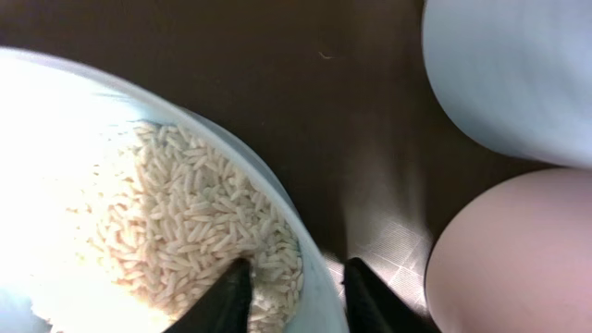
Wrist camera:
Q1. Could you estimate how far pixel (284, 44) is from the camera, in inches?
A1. It's 3.4 in away.

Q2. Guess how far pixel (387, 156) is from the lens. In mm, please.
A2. I'd say 93 mm.

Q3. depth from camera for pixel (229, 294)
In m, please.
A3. The camera is 0.068 m from pixel (229, 294).

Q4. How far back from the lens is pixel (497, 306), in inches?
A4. Roughly 2.8 in from the viewpoint.

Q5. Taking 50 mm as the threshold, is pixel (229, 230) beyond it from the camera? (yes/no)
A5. Yes

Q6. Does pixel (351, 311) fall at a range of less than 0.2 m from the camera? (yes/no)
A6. Yes

